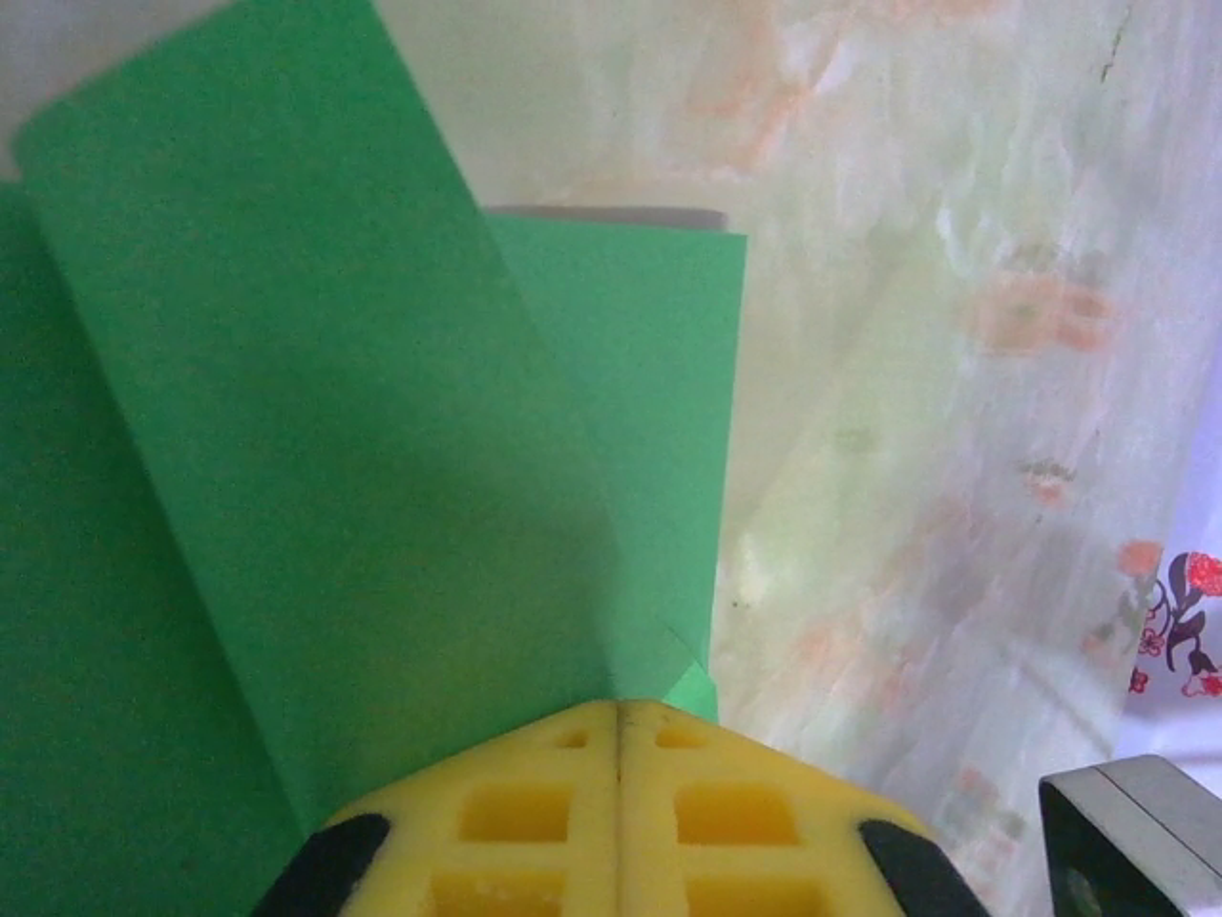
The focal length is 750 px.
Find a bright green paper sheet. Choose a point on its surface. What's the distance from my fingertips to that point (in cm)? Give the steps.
Where the fingertips would meet: at (619, 692), depth ≈ 9.5 cm
Bright green paper sheet: at (426, 425), depth ≈ 6.6 cm
Forward = object depth - fingertip depth = 6.6 - 9.5 = -2.9 cm
Right of the fingertips ≈ -1.7 cm
Down from the fingertips ≈ -3.3 cm
Total distance = √(forward² + right² + down²) = √((-2.9)² + (-1.7)² + (-3.3)²) = 4.7 cm
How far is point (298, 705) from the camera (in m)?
0.06
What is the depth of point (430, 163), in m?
0.06
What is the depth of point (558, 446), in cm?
7.7
